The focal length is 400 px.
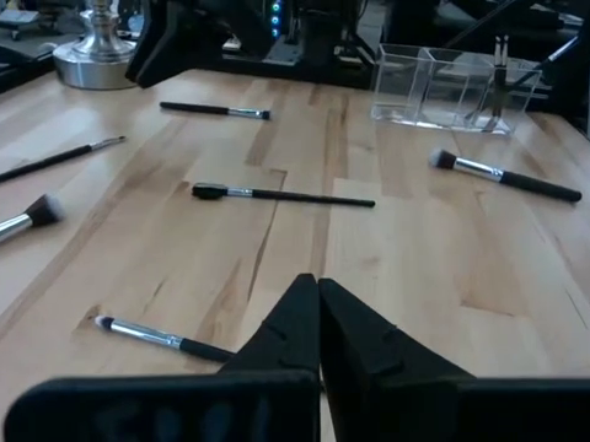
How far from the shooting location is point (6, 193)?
295 millimetres

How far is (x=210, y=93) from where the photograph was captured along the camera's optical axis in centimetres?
53.3

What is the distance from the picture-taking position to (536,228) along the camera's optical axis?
0.34 meters

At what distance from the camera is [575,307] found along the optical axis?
267mm

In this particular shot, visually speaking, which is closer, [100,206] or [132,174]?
[100,206]

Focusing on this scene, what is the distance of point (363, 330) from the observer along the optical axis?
74mm

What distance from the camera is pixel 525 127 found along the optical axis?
1.825 feet

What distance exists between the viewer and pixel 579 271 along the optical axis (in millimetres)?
300

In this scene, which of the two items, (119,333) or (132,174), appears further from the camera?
(132,174)

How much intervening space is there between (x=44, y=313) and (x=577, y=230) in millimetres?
408

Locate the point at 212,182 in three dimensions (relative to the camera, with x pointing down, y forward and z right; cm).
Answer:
(-3.4, 34.5, -7.2)

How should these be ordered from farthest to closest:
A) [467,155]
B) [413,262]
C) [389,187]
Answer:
[467,155] → [389,187] → [413,262]

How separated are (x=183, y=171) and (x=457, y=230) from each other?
24.0 centimetres

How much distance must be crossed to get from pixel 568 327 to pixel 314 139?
29.2 centimetres

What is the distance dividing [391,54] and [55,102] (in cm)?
39.8

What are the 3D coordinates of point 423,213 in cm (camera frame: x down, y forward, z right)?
(-0.7, 34.4, 11.0)

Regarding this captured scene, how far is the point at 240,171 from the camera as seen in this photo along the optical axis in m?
0.37

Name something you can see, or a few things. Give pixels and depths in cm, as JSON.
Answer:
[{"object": "small brush", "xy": [151, 337], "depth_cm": 20.6}]
